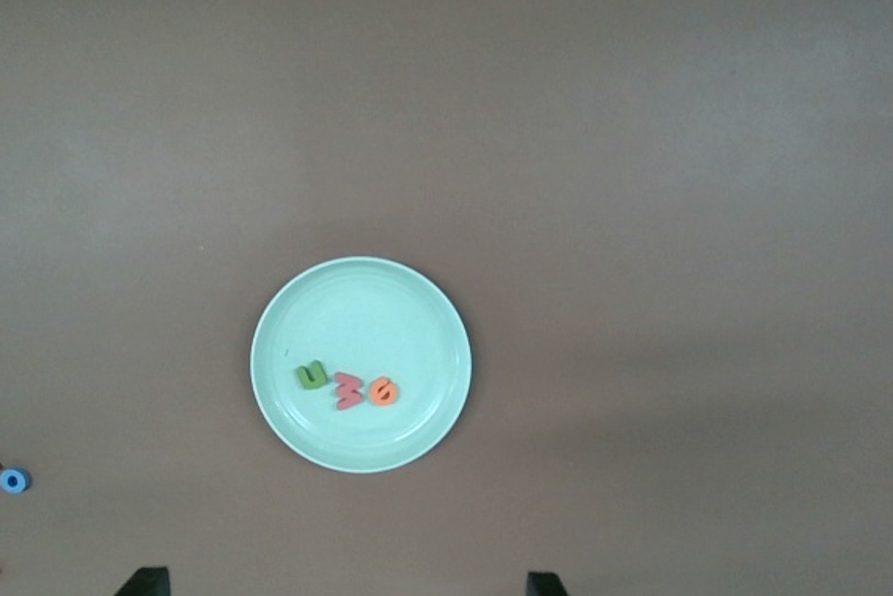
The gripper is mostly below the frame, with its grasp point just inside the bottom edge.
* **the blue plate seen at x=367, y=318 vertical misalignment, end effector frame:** up 5.5 cm
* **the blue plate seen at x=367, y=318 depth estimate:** 55.8 cm
